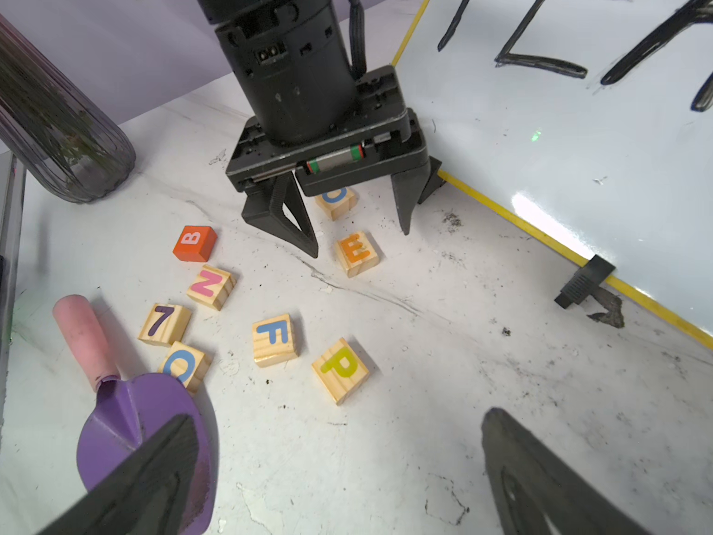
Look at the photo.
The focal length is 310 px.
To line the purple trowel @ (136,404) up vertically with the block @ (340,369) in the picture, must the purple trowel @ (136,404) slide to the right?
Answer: yes
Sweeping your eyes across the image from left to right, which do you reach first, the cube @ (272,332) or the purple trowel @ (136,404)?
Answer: the purple trowel
